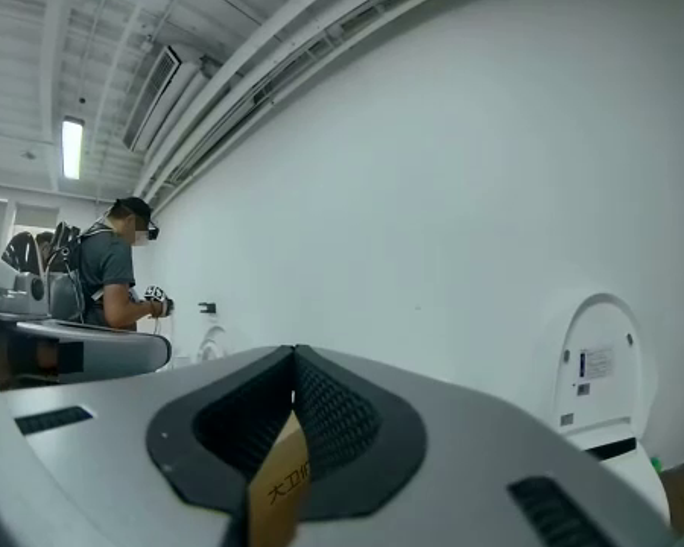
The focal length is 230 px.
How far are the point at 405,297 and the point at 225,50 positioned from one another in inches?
80.01

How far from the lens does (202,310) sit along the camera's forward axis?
6.272 feet

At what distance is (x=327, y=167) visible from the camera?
1.214 meters

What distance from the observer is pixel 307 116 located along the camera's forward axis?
1.269 m

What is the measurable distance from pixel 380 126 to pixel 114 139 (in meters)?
2.797

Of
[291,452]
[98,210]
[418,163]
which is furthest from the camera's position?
[98,210]

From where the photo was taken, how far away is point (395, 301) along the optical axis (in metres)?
1.052

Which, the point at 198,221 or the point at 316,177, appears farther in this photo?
the point at 198,221

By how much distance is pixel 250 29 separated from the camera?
95.5 centimetres

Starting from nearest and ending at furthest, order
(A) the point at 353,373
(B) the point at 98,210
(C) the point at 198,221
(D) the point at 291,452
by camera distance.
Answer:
(A) the point at 353,373 < (D) the point at 291,452 < (C) the point at 198,221 < (B) the point at 98,210

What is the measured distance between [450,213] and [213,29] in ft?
6.171

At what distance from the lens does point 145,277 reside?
9.660 feet

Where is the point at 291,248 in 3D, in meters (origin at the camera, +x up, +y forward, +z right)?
(0.151, 1.379, -0.310)

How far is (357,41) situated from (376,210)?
1.022 metres

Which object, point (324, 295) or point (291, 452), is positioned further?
point (324, 295)

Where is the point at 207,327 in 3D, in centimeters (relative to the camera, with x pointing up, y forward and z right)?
(-56.2, 199.0, -127.4)

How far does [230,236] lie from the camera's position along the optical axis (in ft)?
5.733

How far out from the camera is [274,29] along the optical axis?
774 millimetres

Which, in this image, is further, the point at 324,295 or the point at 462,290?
the point at 324,295

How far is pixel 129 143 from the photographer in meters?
1.419

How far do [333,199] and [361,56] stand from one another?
0.925 m

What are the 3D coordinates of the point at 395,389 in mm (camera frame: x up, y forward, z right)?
(-43, 83, 21)

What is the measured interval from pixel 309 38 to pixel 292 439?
6.352 ft
